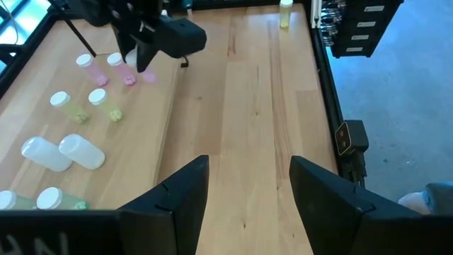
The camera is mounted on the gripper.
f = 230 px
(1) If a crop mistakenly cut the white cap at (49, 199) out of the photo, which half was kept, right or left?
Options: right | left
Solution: right
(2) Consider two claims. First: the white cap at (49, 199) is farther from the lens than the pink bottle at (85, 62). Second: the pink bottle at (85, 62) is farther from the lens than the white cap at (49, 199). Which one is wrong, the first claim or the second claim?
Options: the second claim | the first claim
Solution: the first claim
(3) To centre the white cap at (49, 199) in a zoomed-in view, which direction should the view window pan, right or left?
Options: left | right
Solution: left
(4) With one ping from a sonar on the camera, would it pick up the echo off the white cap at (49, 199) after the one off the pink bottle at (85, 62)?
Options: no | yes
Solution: no
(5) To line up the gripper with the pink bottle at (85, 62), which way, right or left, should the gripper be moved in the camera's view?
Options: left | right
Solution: left
